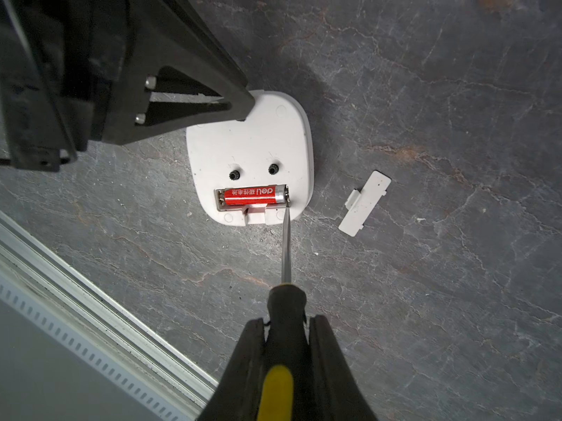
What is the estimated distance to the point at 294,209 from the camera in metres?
0.188

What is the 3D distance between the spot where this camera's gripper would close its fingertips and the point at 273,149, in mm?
116

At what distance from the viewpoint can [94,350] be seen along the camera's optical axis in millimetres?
333

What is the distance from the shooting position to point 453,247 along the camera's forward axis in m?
0.210

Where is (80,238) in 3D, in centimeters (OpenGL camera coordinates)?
(-22.6, -2.9, -27.2)

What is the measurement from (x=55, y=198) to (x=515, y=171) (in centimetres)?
43.7

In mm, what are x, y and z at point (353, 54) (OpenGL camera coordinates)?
(55, 110, -173)

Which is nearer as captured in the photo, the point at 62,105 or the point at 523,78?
the point at 62,105

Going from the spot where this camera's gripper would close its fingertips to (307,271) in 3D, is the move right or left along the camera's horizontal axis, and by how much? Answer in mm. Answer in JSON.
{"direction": "right", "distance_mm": 25}

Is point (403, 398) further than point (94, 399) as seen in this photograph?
No

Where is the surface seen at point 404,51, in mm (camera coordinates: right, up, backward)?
(90, 109, -168)

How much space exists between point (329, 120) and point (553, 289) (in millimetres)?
248

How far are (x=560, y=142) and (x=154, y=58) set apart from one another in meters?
0.274

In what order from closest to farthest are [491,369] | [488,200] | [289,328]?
1. [289,328]
2. [488,200]
3. [491,369]

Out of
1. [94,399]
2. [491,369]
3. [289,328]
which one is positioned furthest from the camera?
[94,399]

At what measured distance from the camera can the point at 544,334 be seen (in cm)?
22.5

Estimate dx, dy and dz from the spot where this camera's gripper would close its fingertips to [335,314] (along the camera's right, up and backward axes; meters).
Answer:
(0.056, -0.056, -0.157)

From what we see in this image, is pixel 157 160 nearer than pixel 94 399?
Yes

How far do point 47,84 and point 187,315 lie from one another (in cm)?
26.0

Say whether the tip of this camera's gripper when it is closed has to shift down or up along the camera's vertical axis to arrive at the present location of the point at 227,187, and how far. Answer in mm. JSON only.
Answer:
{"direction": "up", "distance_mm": 65}

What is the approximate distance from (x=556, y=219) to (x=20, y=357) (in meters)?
0.671

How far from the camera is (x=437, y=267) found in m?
0.219

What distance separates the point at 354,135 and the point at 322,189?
0.162 ft

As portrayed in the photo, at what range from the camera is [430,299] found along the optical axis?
23.1 centimetres

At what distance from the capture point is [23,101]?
0.079 metres

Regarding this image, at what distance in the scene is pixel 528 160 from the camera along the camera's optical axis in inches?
7.03

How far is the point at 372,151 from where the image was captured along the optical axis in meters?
0.194
